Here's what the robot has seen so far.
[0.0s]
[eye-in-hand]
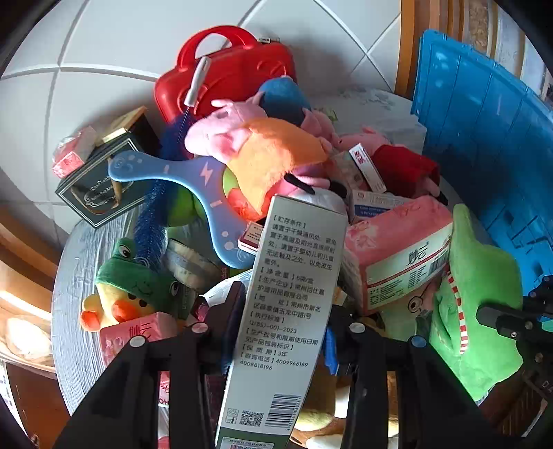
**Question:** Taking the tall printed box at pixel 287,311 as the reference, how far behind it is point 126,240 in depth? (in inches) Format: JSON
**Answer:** {"result_in": 6.9}

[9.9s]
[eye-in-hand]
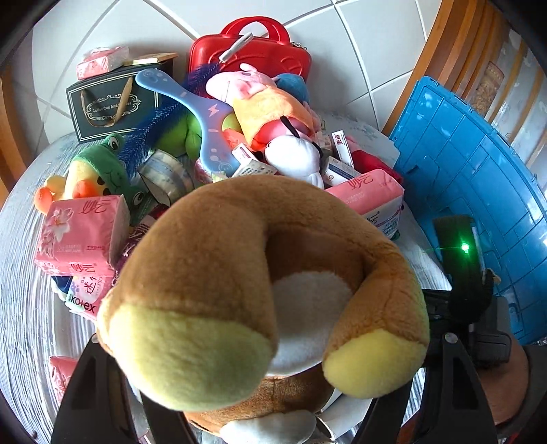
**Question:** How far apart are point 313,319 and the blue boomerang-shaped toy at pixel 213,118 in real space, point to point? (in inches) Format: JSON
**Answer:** {"result_in": 12.3}

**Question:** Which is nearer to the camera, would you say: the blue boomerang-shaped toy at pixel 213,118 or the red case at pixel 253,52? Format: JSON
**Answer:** {"result": "blue boomerang-shaped toy"}

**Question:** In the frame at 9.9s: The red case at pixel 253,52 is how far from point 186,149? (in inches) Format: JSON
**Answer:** {"result_in": 10.5}

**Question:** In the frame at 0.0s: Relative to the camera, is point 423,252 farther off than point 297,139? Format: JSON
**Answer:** {"result": false}

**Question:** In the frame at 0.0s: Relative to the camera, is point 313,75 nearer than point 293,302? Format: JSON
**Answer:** {"result": false}

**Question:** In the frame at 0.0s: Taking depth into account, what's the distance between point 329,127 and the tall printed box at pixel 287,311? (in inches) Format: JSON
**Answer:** {"result_in": 15.3}

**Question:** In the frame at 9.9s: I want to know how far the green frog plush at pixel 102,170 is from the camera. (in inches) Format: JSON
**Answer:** {"result_in": 8.0}

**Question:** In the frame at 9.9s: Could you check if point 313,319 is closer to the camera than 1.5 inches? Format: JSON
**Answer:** {"result": false}

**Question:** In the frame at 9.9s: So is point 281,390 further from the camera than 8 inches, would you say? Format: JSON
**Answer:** {"result": false}

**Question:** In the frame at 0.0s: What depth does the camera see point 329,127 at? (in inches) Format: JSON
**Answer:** {"result_in": 14.6}

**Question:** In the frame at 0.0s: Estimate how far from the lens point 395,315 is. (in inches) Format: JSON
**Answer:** {"result_in": 7.5}

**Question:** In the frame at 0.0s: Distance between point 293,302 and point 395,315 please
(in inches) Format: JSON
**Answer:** {"result_in": 6.9}

